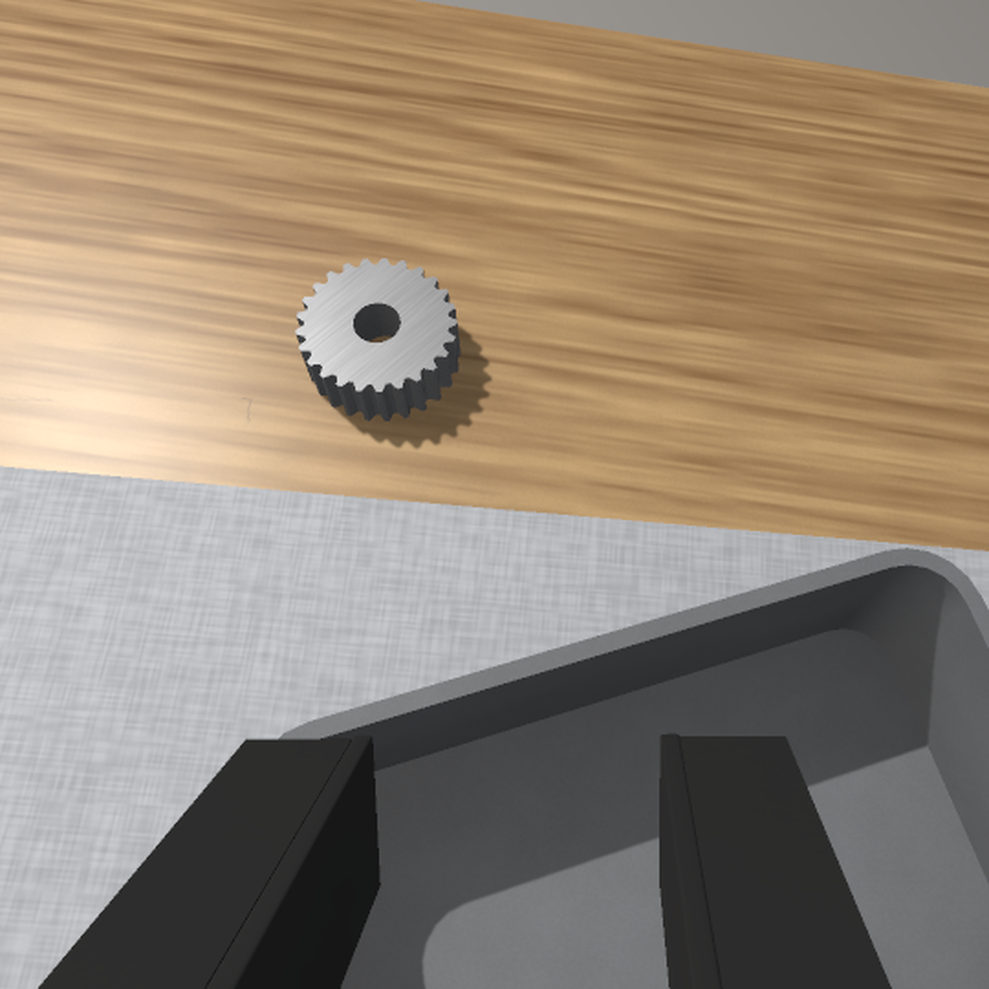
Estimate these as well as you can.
Prompt: How far left/right, up/down and in/out from the fingertips is the gear? Roughly is fine. Reply in plain English.
Response: From the current fingertip position, the gear is reached by moving 6 centimetres to the left, 5 centimetres up and 21 centimetres forward.

Prompt: How far must the end effector travel sideways and vertically to aim directly at the surface at [96, 11]? Roughly is fine. Reply in plain English.
Response: Centering the claw on the surface at [96, 11] means moving it 18 centimetres to the left and 16 centimetres up.

Prompt: From the tips of the fingers, how far forward along the approach axis is the surface at [273, 656]? Roughly is fine. Reply in plain English.
Response: To be level with the surface at [273, 656], the gripper must still advance 16 centimetres.

Prompt: For alignment with the bin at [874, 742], is a left correction of the hand required? (yes/no)
Response: no

Prompt: How far off is the bin from whoever took this picture? Roughly is fine. Reply in plain English.
Response: The camera is separated from the bin by 27 centimetres.

Prompt: State the lateral offset of the surface at [273, 656] with respect to the gripper tips. Roughly is fine. Reply in plain English.
Response: The left/right displacement of the surface at [273, 656] relative to the tool tip is 8 centimetres to the left.

Prompt: How far should I advance the hand so its fingertips are level with the surface at [96, 11]? Roughly is fine. Reply in plain English.
Response: Counting only the direction the gripper points, the surface at [96, 11] is ahead of the jaw tips by 29 centimetres.

